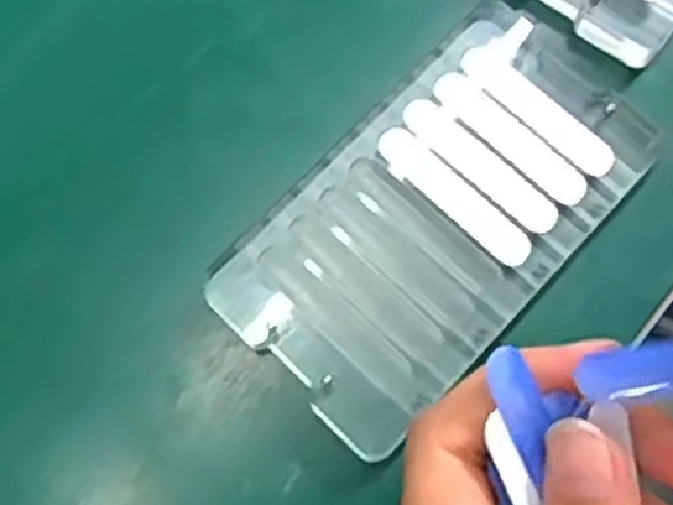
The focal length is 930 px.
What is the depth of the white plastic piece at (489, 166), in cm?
26.0
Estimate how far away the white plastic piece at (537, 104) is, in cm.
26.5
